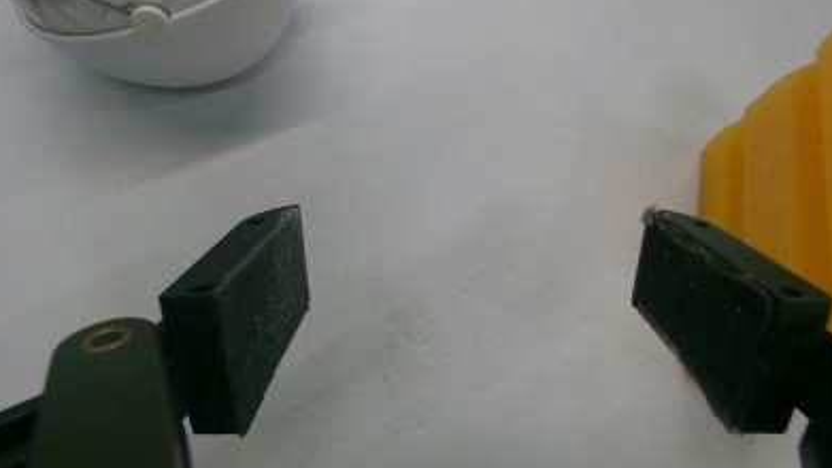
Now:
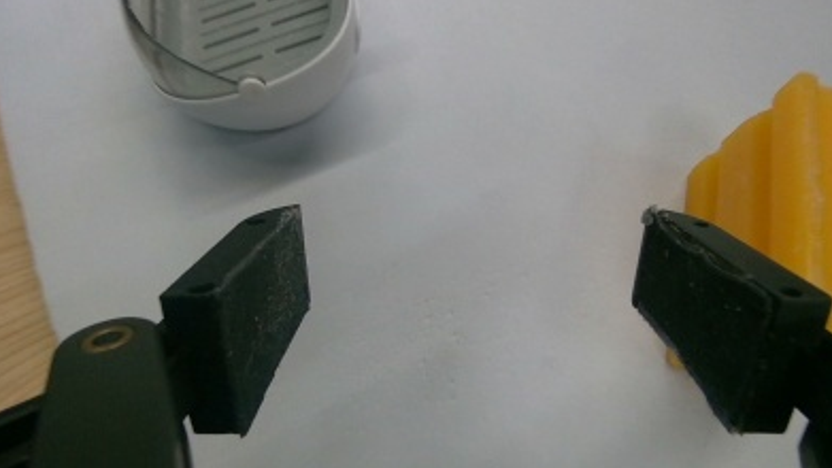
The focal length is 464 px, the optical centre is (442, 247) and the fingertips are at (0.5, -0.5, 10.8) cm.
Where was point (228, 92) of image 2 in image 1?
[122, 27]
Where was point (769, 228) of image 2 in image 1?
[825, 206]
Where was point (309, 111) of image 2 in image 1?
[242, 64]
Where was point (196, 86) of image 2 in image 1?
[84, 20]
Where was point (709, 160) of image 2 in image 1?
[730, 131]
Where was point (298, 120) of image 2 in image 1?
[229, 75]
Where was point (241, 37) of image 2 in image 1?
out of view
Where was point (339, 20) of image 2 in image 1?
out of view
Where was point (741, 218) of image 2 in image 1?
[781, 196]
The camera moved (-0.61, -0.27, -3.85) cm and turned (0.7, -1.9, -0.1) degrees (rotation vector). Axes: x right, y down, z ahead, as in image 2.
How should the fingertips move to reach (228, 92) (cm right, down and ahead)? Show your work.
Same point in image 1: (122, 27)
Lens distortion: small
Corrected for the turn = (122, 27) rotated by (-0.7, 1.9, 0.1) degrees = (146, 38)
Parallax in x = 146 − 228 = -82 px
Pixels from centre = 146 − 442 = -296 px
Depth = (focal length × move right − pixels from centre × move ahead) / parallax = (464 × (-0.61) − (-296) × (-3.85)) / (-82) = (-283.04 − 1139.6) / (-82) = -1422.64 / (-82) = 17.3 cm
Right of the camera = (x − centre x) × depth / focal length = (228 − 442) × 17.3 / 464 = -8.0 cm
Down from the camera = (y − centre y) × depth / focal length = (92 − 247) × 17.3 / 464 = -5.8 cm
Offset = (right, down, depth) − fingertips = (-8.0, -5.8, 17.3) − (0.5, -0.5, 10.8) = (-8.5, -5.3, 6.5) cm
Would closing now pinch that exact spot? no
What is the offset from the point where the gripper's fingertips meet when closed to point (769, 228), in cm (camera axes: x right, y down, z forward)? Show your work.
Same point in image 1: (825, 206)
Lens distortion: small
Corrected for the turn = (825, 206) rotated by (-0.7, 1.9, 0.1) degrees = (851, 211)
Parallax in x = 851 − 769 = 82 px
Pixels from centre = 851 − 442 = 409 px
Depth = (focal length × move right − pixels from centre × move ahead) / parallax = (464 × (-0.61) − 409 × (-3.85)) / 82 = (-283.04 − (-1574.65)) / 82 = 1291.61 / 82 = 15.8 cm
Right of the camera = (x − centre x) × depth / focal length = (769 − 442) × 15.8 / 464 = 11.1 cm
Down from the camera = (y − centre y) × depth / focal length = (228 − 247) × 15.8 / 464 = -0.6 cm
Offset = (right, down, depth) − fingertips = (11.1, -0.6, 15.8) − (0.5, -0.5, 10.8) = (10.6, -0.1, 5.0) cm
Would closing now pinch that exact spot? no
